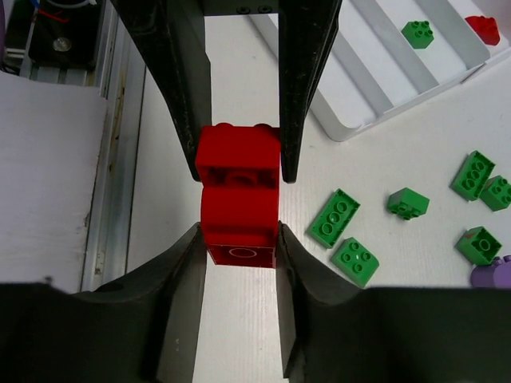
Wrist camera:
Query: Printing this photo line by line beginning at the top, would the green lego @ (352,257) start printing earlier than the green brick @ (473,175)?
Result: no
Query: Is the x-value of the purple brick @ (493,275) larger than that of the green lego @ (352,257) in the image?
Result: yes
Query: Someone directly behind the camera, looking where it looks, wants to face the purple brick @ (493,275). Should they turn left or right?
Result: right
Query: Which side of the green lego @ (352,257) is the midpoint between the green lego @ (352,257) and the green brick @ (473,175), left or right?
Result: right
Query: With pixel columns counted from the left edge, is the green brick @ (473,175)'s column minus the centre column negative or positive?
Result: positive
